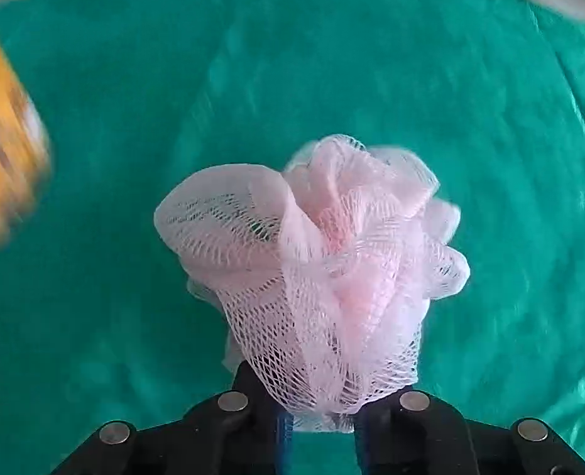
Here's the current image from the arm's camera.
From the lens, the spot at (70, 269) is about 17.3 cm away.
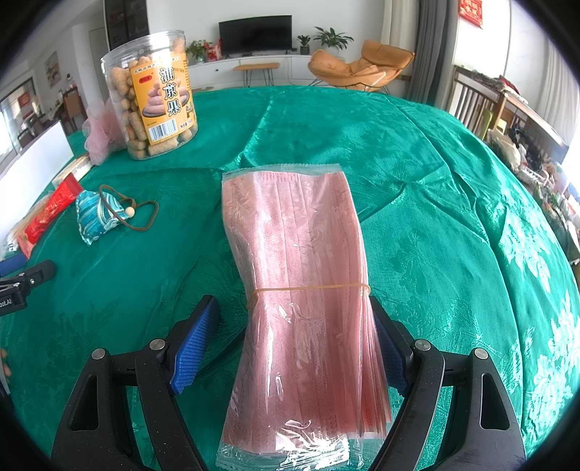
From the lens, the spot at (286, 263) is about 10.8 cm away.
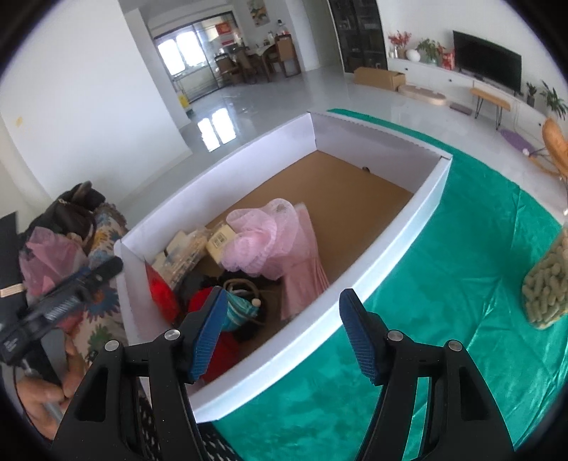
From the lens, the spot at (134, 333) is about 19.2 cm away.
